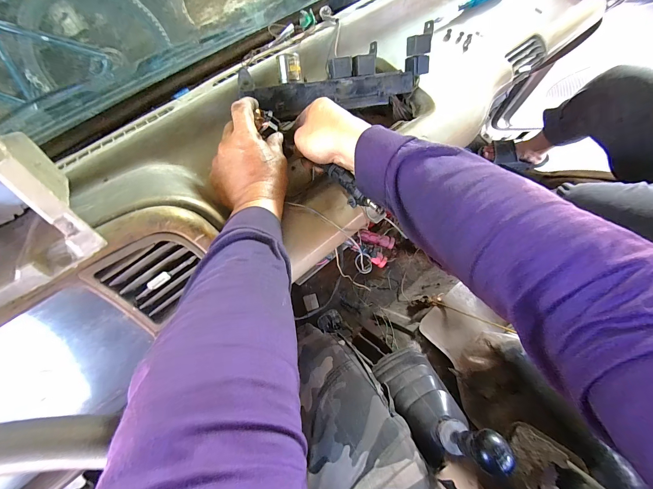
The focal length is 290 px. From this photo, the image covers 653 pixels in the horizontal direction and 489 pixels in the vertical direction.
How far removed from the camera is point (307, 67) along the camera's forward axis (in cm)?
44.8

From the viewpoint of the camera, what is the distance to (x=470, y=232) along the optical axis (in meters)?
0.24

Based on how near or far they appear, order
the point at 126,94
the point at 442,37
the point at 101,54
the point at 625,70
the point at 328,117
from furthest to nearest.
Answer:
1. the point at 101,54
2. the point at 625,70
3. the point at 442,37
4. the point at 126,94
5. the point at 328,117

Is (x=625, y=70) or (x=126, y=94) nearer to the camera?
(x=126, y=94)

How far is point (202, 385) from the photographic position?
0.16 m

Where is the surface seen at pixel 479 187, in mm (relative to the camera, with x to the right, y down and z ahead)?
(130, -49, 245)

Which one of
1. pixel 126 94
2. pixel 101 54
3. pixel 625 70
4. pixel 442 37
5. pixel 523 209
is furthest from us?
pixel 101 54

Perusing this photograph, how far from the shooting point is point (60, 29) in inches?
48.60

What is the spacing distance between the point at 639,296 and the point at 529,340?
2.87 inches

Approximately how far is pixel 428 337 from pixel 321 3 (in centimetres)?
71.4

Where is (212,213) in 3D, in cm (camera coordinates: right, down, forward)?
(-12.6, -3.5, 32.2)

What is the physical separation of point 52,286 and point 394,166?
1.072 ft

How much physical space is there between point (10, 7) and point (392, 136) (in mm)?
1703

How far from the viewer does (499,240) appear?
0.23 metres

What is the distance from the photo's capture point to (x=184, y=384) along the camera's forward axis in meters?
0.16

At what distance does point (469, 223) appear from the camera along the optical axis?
0.24 metres

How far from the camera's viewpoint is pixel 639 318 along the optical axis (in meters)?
0.17

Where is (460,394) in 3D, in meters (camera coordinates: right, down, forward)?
(0.281, 0.315, 0.606)

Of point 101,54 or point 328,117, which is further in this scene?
point 101,54

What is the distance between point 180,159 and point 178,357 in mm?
326

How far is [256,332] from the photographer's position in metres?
0.20

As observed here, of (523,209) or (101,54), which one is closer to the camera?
(523,209)

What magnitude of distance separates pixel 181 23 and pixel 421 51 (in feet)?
5.26
